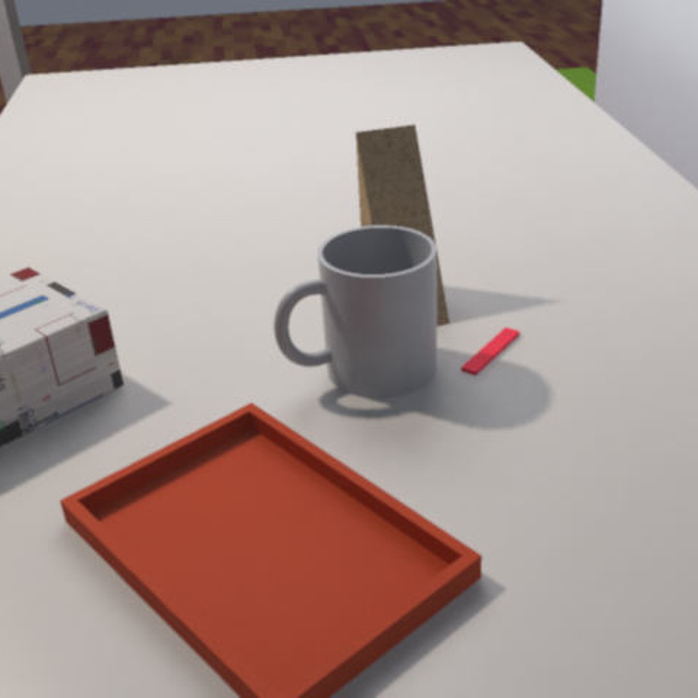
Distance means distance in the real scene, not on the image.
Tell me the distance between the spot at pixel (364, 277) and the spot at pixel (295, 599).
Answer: 20.6 centimeters
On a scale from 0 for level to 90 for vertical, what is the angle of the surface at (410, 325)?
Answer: 90 degrees
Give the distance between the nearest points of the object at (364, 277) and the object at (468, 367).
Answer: 1.7 centimeters
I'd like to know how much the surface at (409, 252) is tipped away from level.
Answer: 90 degrees
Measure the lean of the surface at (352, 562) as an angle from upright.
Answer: 90 degrees
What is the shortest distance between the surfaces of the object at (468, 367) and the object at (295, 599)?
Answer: 13.8 centimeters
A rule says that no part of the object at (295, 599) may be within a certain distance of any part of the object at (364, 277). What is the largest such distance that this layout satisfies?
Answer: 3.9 centimeters
